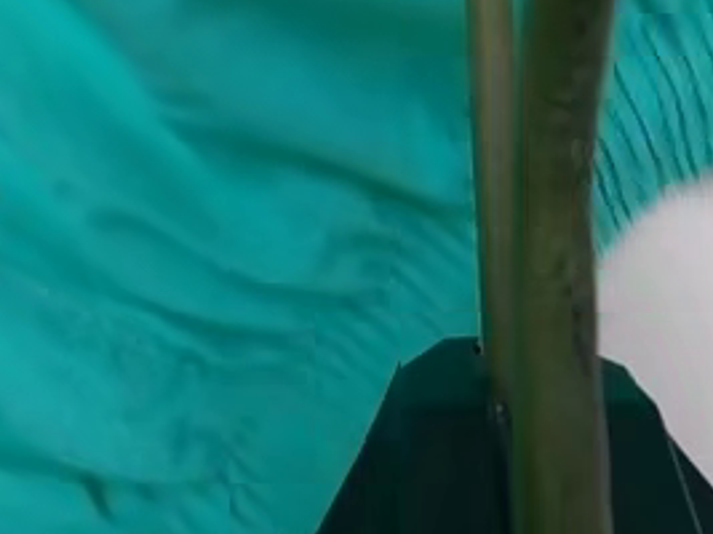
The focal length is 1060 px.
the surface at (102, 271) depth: 12.5cm
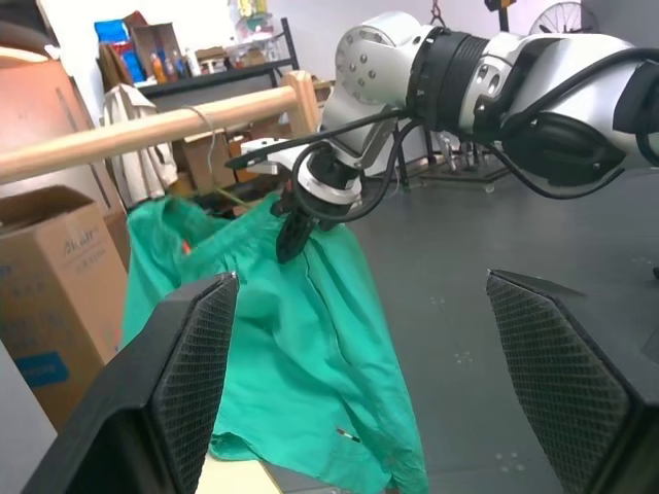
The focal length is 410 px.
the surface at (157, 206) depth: 38.6cm
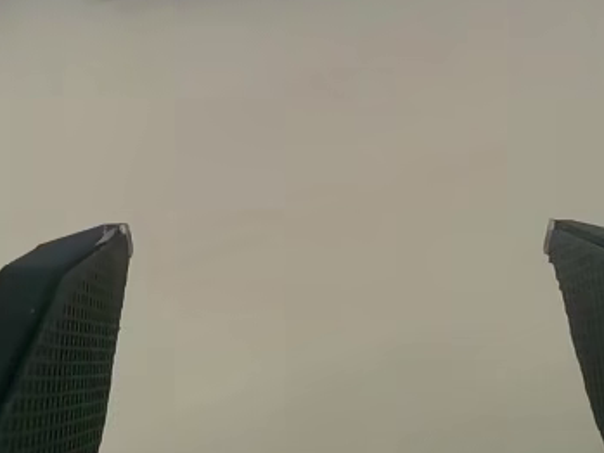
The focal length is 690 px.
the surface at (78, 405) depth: 7.9cm
